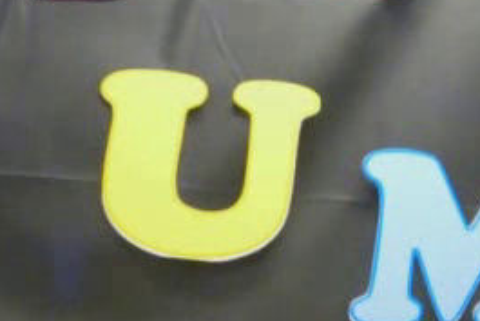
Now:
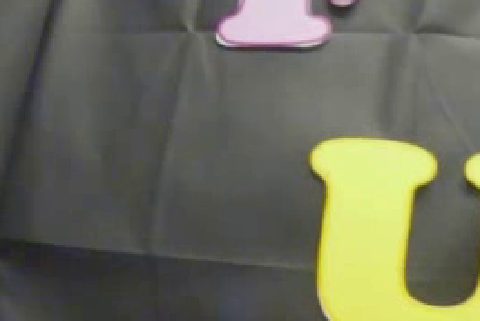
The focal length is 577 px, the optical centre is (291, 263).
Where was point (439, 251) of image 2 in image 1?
[207, 164]
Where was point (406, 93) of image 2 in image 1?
[190, 33]
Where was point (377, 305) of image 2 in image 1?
[153, 210]
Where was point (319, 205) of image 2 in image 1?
[106, 126]
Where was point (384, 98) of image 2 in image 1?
[170, 37]
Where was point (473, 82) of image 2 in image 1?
[251, 24]
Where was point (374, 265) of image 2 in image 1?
[150, 176]
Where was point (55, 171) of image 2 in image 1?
out of view
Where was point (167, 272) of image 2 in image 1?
out of view
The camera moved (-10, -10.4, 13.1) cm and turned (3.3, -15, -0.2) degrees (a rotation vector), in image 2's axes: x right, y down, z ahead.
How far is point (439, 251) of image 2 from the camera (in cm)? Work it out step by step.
In image 1: (207, 164)
Lens distortion: too large to triangulate
Estimated depth ≈ 80.6 cm
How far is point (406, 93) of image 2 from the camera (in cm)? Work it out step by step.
In image 1: (190, 33)
Lens distortion: too large to triangulate
Estimated depth ≈ 81.8 cm
